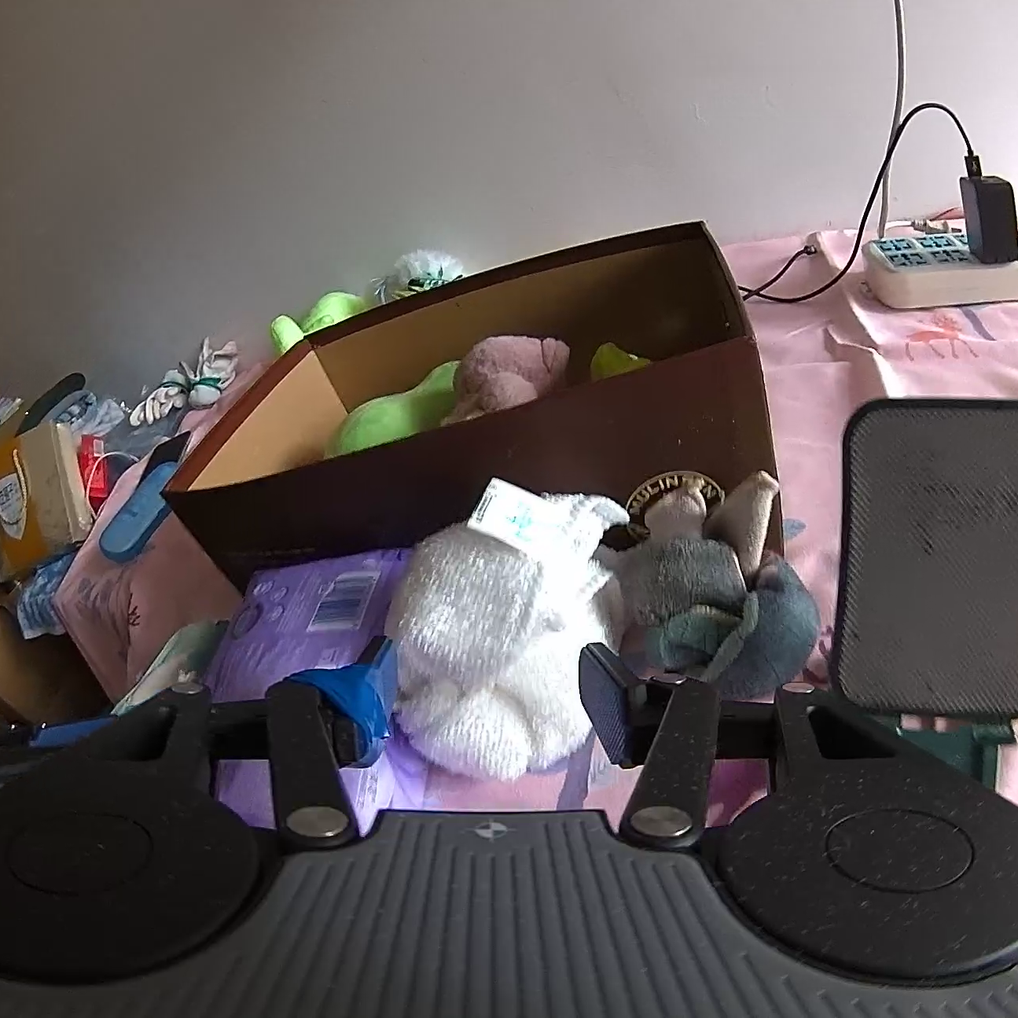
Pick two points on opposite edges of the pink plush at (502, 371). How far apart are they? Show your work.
Physical size ≈ 6.8 cm
Edges: (453, 386), (569, 352)
Apparent size = √((569 − 453)² + (386 − 352)²) = 121 px
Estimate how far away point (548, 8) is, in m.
0.44
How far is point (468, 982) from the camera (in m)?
0.04
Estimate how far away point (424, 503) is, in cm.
24.2
